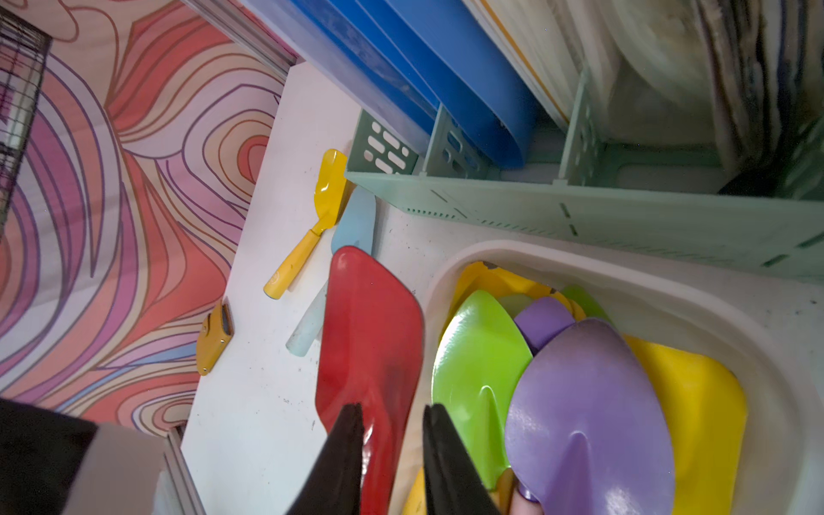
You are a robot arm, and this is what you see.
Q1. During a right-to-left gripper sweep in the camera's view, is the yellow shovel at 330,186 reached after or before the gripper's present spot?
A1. after

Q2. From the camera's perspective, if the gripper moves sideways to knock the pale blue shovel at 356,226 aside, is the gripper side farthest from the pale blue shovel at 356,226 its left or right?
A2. right

